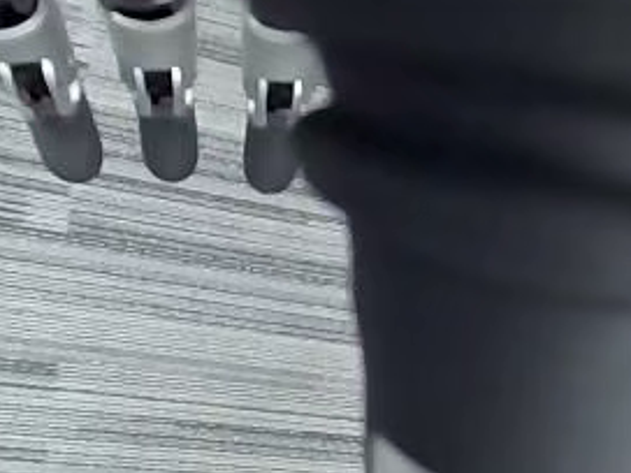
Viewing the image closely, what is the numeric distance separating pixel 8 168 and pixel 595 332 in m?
0.598

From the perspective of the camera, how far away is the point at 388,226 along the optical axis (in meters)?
0.058

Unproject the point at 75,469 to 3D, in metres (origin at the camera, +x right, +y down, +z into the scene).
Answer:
(-0.192, 0.186, 0.533)

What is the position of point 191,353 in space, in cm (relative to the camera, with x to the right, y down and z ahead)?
(-10.7, 10.0, 58.9)

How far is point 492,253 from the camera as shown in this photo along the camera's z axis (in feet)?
0.175

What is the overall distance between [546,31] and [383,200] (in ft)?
0.059

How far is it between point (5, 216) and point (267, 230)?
22.5 centimetres

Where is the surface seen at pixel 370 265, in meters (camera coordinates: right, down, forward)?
(0.005, 0.003, 0.062)

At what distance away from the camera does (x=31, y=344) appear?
0.547 metres

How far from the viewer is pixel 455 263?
2.17 inches

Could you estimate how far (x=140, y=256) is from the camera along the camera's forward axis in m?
0.597

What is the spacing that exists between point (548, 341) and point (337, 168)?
2.2 centimetres

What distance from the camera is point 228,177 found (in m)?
0.646

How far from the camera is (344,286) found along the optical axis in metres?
0.656

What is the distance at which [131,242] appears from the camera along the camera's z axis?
0.598 m

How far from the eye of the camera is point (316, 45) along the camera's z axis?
5.5 centimetres

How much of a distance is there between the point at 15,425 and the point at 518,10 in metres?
0.567
